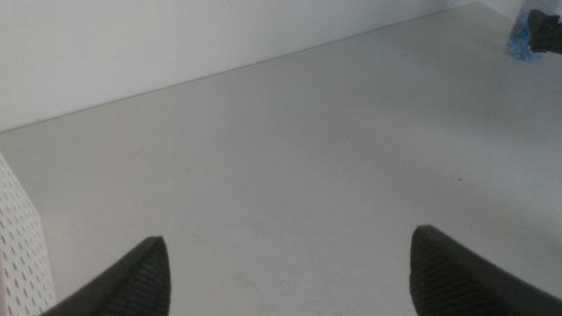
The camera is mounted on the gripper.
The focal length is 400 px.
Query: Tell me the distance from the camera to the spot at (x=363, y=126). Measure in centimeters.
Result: It's about 55.4cm away.
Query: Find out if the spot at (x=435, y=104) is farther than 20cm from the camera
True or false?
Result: true
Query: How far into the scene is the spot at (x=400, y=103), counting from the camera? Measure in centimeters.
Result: Around 58.7cm.
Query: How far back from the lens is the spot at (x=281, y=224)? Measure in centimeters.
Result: 44.8cm or so.
